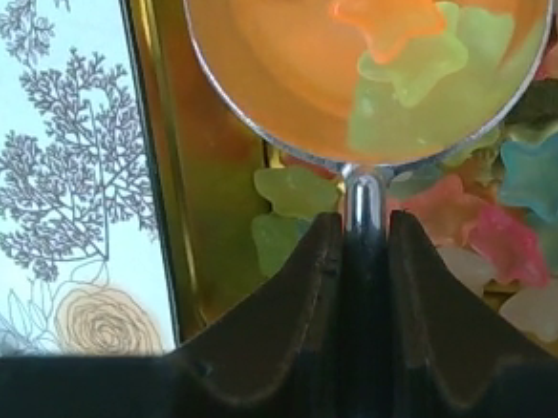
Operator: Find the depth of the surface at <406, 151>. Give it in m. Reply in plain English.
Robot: The depth of the surface at <406, 151> is 0.119 metres.
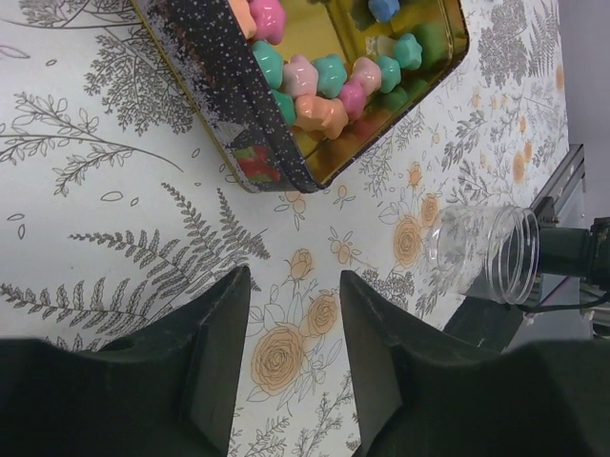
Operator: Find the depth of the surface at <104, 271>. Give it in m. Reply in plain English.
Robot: The depth of the surface at <104, 271> is 0.155 metres.
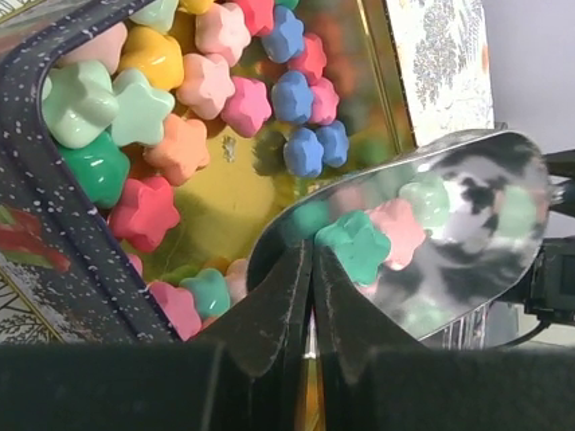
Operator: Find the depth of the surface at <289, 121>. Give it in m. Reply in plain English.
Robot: The depth of the surface at <289, 121> is 0.237 metres.
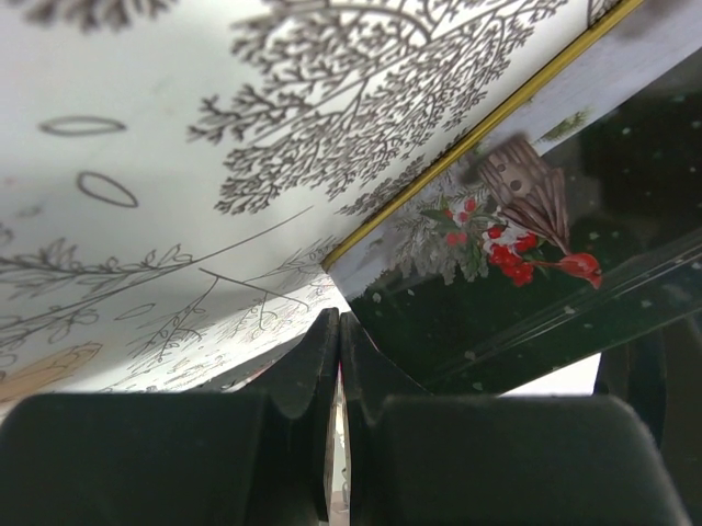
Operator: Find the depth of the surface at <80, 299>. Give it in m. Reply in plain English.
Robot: The depth of the surface at <80, 299> is 0.058 metres.
